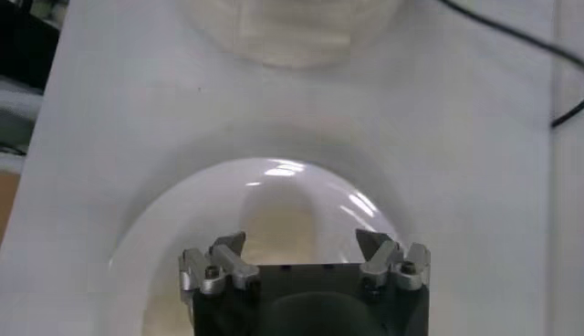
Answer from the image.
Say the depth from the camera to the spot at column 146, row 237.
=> 294mm
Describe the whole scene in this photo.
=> A dark gripper with metallic fingers hovers above a shiny white plate holding pale, tan-coloured items. Another pale round object sits at the top of the view, partly cut off. Both are on a light-coloured table, with a cable lying near the right side.
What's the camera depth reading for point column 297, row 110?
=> 352mm
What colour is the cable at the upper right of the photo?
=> Black
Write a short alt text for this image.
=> A robot gripper reaches over a glossy plate with pale items on a light tabletop.
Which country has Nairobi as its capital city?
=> Nairobi is the capital of Kenya.
